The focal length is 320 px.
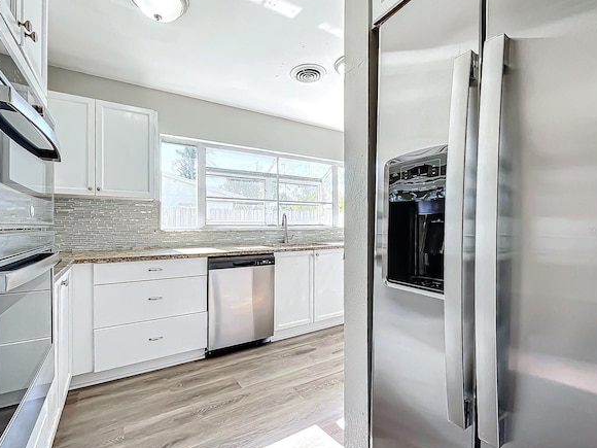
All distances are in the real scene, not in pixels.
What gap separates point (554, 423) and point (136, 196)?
2.90m

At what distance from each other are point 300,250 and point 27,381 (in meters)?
2.55

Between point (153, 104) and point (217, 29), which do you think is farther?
point (153, 104)

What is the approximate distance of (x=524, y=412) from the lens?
549 mm

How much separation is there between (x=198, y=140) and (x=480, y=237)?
325 cm

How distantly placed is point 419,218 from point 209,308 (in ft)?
7.69

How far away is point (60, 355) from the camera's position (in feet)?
5.35

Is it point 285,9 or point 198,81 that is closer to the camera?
point 285,9

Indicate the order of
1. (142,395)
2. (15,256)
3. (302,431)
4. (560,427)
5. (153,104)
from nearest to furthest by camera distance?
(560,427) < (15,256) < (302,431) < (142,395) < (153,104)

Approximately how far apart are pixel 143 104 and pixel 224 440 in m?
2.90

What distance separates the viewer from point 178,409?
1.96 meters

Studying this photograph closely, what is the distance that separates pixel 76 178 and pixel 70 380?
147cm

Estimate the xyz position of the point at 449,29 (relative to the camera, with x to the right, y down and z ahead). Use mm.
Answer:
(330, -425, 701)

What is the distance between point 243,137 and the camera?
3.66m

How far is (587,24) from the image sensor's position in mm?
485

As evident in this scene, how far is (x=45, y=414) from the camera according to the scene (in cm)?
123

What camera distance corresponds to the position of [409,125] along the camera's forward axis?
2.60 feet

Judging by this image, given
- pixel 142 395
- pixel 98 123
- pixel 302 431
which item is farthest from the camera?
pixel 98 123

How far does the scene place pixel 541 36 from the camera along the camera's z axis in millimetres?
535

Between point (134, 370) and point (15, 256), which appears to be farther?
point (134, 370)

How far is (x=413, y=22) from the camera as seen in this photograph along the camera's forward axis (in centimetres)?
80

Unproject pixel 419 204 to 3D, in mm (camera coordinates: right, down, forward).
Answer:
(296, -47, 776)

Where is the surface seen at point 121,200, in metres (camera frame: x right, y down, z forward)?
(-1.63, -0.22, 2.92)
